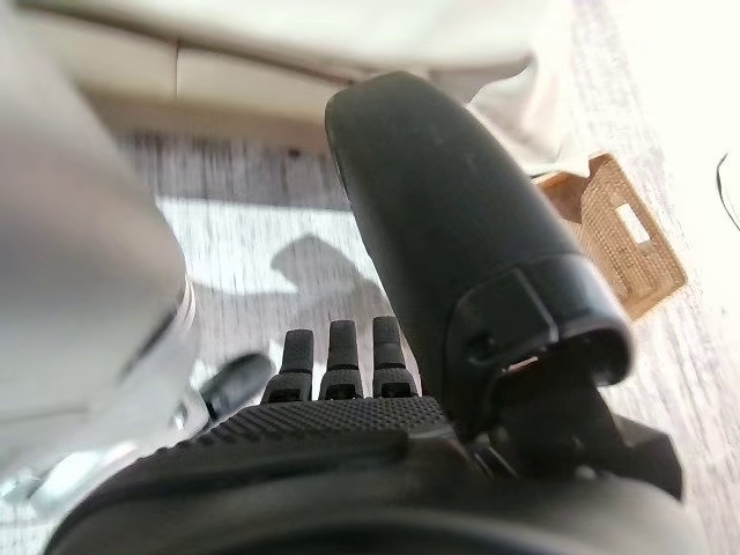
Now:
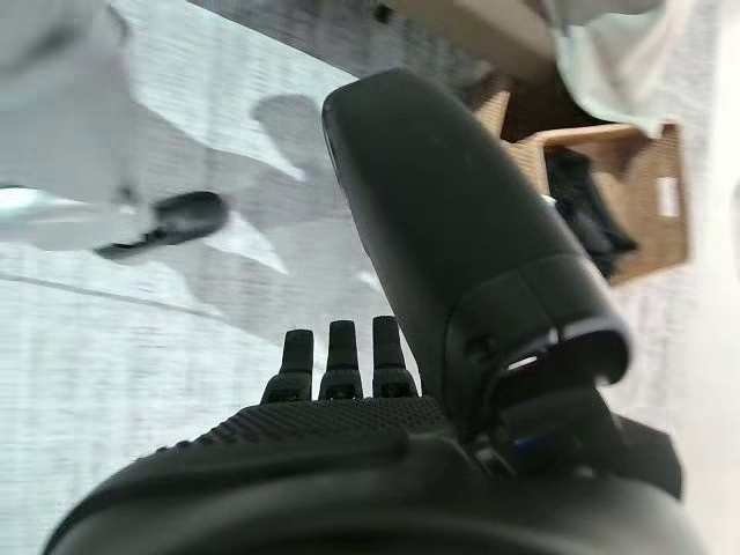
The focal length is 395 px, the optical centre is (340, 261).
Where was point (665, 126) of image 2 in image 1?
[597, 160]
